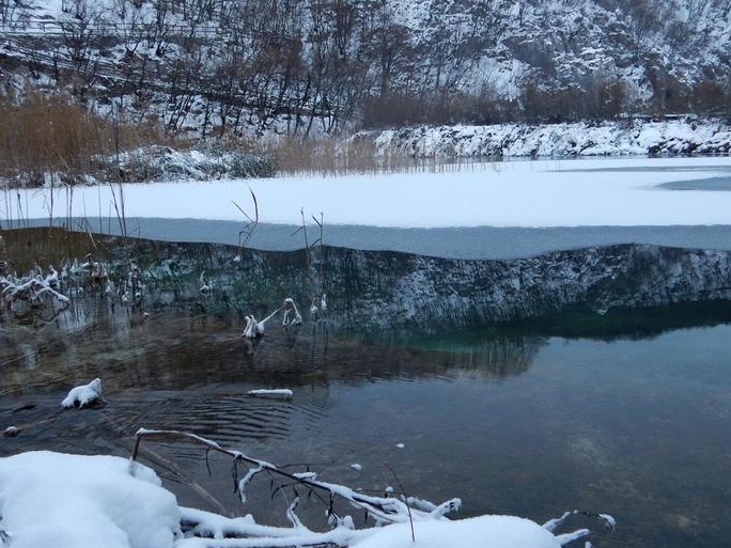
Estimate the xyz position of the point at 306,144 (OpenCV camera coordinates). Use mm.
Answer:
(-1202, -2645, 12612)

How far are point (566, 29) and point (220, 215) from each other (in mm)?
31628

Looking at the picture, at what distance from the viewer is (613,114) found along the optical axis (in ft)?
71.2

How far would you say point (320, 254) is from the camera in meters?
5.89

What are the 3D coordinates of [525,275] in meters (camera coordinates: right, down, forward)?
(1.24, 0.01, 4.77)

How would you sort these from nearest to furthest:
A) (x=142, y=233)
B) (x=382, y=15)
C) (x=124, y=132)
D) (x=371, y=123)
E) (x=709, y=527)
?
(x=709, y=527)
(x=142, y=233)
(x=124, y=132)
(x=371, y=123)
(x=382, y=15)

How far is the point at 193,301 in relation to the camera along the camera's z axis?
4419 mm

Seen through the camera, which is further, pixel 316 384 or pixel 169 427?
pixel 316 384

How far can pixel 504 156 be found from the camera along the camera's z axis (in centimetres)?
2067

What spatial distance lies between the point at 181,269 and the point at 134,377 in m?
2.74

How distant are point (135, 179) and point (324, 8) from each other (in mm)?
22126

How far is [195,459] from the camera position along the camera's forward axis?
7.29ft

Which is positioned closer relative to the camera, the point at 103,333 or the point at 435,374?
the point at 435,374

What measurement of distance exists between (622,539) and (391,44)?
3155cm

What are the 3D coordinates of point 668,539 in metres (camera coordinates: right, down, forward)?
(0.80, 0.70, 1.63)

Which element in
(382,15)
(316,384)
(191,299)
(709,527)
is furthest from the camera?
(382,15)

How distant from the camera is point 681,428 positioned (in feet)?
7.32

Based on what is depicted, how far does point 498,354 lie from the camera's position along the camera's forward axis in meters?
3.12

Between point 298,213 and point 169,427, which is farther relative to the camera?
point 298,213

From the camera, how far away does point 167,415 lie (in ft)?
8.36

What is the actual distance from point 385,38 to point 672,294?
1154 inches

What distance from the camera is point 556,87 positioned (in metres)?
28.7

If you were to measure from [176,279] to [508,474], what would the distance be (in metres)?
3.87
